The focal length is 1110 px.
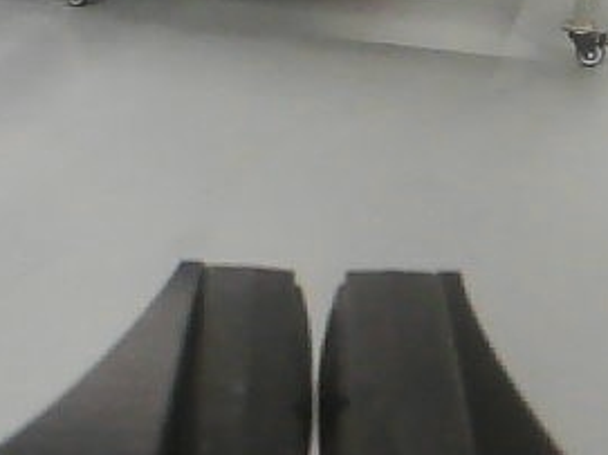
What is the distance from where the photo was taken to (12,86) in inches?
100.62

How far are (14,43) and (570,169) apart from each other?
142.7 centimetres

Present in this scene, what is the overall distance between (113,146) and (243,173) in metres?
0.299

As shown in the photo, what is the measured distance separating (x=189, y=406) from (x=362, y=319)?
0.017 metres

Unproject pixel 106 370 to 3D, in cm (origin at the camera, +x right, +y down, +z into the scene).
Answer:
(-1.8, 1.3, 10.4)

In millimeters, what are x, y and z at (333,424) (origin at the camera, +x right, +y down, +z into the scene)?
(2, 16, 92)

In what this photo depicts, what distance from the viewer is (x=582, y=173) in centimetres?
224.5

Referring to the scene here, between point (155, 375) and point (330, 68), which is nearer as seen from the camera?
point (155, 375)

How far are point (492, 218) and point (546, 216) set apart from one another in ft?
0.328

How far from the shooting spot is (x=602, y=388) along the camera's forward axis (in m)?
1.650

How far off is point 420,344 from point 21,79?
2.601 meters

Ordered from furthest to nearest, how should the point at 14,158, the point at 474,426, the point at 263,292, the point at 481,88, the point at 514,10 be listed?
the point at 514,10 > the point at 481,88 > the point at 14,158 > the point at 263,292 > the point at 474,426

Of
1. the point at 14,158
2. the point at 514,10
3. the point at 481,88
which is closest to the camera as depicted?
the point at 14,158

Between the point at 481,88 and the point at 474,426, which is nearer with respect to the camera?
the point at 474,426

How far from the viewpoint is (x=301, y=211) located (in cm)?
207.5

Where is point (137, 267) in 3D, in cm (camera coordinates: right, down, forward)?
(-28.2, 6.7, 189.4)

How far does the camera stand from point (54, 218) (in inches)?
80.06

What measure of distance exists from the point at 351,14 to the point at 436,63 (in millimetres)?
412

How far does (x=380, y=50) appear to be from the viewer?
280.5cm

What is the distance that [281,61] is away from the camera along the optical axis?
272.6 cm

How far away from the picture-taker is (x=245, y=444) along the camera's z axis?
0.092m

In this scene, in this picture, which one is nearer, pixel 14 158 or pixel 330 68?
pixel 14 158

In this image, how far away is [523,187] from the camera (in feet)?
7.149
